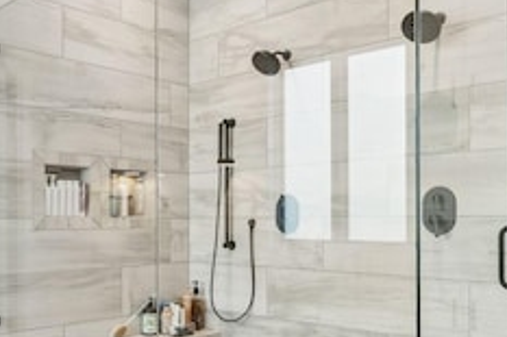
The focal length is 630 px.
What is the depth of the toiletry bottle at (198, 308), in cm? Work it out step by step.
Endpoints: (197, 280), (196, 331)
Actual size ≈ 25.6 cm
Size in pixels = √((197 − 196)² + (331 − 280)²) = 51 px
Distance from the camera = focal length × actual size ÷ size in pixels = 630 × 25.6 ÷ 51 = 316.2 cm
